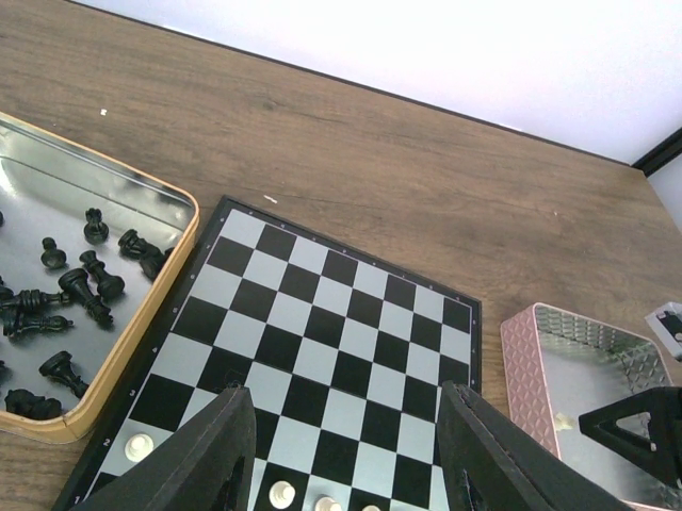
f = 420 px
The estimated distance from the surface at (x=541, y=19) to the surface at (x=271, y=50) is 37.6 centimetres.
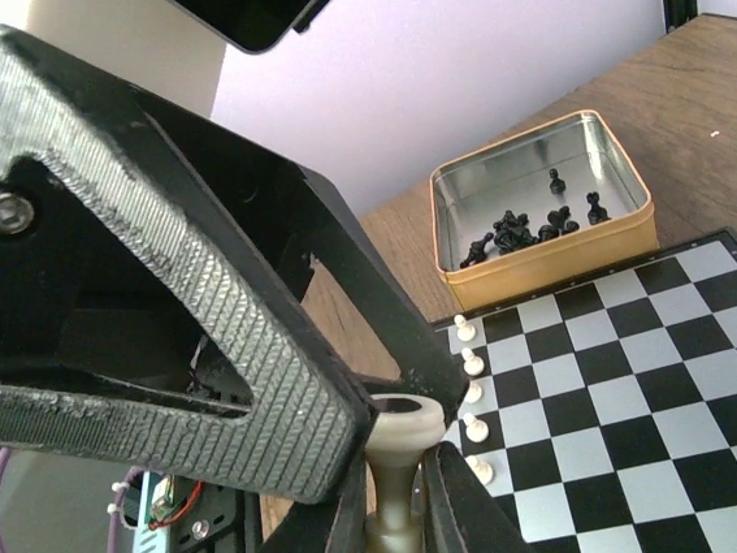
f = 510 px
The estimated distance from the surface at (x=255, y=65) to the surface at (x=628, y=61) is 47.3 centimetres.
